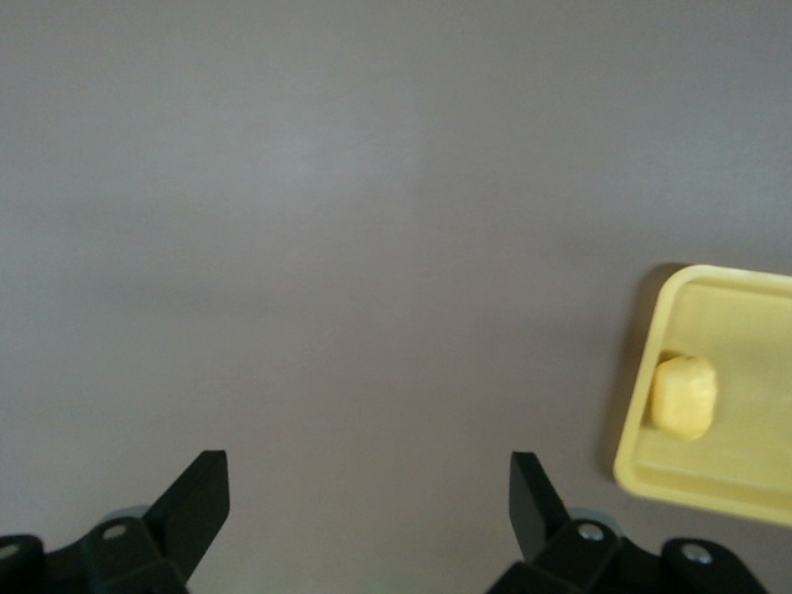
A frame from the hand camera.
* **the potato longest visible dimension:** 83 mm
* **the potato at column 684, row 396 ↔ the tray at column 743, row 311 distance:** 108 mm
